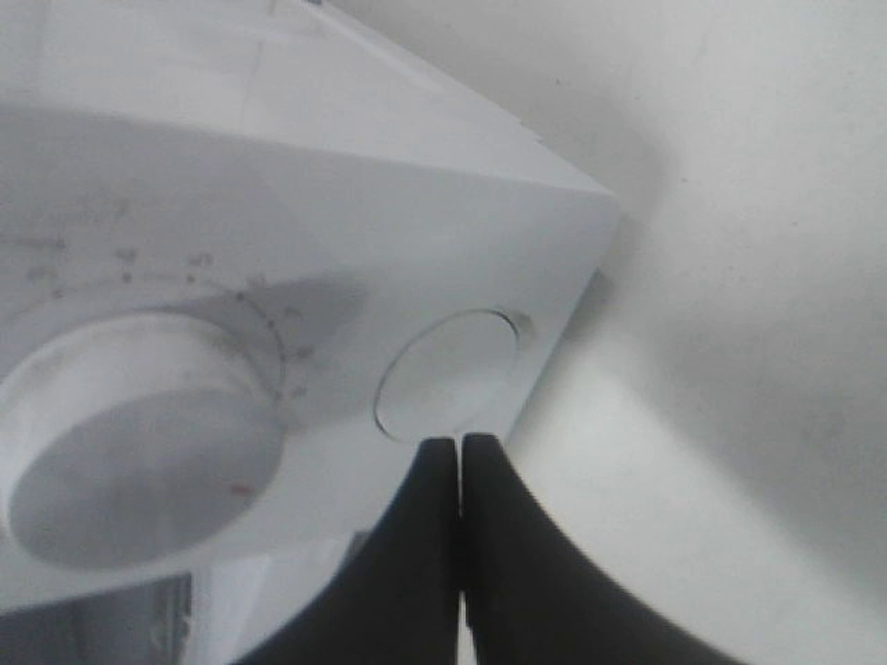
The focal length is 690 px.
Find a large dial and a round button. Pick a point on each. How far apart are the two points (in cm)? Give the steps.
Large dial: pixel (139, 430), depth ≈ 9.0 cm
Round button: pixel (446, 374), depth ≈ 14.1 cm
Gap in the image plane ≈ 4.0 cm
Depth gap = 14.1 - 9.0 = 5.1 cm
Total distance = sqrt(gap in the image plane^2 + depth gap^2) = sqrt(4.0^2 + 5.1^2) = 6.5 cm
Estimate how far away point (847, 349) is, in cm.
12.6
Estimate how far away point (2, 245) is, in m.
0.083
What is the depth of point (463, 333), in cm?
13.6
